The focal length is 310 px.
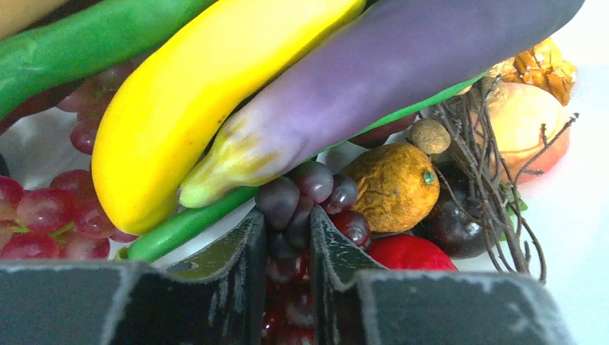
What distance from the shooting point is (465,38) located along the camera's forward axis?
0.12 metres

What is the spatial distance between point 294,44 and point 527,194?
0.643 feet

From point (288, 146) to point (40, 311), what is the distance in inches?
3.37

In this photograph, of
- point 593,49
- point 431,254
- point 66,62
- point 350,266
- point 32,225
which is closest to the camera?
point 350,266

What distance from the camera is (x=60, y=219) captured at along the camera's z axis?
0.13 m

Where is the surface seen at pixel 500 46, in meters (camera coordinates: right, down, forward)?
(0.078, -0.051, 0.122)

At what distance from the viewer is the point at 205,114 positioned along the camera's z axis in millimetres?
110

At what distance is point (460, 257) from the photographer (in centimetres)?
19.2

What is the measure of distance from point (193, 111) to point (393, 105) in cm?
7.5

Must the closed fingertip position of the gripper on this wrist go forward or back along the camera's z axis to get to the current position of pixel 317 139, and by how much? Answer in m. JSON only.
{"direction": "back", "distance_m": 0.036}

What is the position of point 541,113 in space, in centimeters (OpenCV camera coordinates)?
(14.5, -3.7, 18.7)

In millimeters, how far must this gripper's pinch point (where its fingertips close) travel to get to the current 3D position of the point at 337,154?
60

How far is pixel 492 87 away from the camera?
181 millimetres

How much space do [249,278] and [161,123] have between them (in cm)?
6.0

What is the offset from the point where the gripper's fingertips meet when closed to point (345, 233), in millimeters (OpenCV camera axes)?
(25, 10, -7)

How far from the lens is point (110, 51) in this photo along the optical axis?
0.11 meters

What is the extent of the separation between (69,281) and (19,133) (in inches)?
7.09

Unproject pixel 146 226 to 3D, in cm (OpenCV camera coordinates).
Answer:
(-6.5, 2.1, 12.7)

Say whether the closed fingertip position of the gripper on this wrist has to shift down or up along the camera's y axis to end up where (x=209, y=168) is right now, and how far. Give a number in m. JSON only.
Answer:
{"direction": "up", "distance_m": 0.020}

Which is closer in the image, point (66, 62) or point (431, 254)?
point (66, 62)

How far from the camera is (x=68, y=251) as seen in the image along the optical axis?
13.5 centimetres

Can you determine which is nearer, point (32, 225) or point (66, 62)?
point (66, 62)

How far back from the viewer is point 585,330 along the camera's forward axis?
14.0cm

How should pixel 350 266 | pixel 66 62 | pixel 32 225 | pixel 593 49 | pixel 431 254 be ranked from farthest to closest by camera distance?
pixel 593 49, pixel 431 254, pixel 32 225, pixel 66 62, pixel 350 266

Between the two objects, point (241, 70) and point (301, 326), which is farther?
point (301, 326)

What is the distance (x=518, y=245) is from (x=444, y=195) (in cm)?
4.5

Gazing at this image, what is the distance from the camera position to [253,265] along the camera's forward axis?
99 mm
